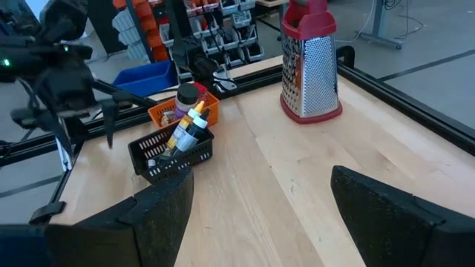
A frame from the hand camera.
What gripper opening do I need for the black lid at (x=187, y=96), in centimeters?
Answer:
Approximately 4.3 cm
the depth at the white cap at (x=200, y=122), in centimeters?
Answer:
Approximately 47.5 cm
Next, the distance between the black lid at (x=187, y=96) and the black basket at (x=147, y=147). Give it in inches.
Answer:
Approximately 5.5 in
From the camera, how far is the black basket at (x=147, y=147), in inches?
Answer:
Approximately 20.3 in
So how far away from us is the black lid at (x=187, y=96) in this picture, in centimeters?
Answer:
Approximately 52.1 cm
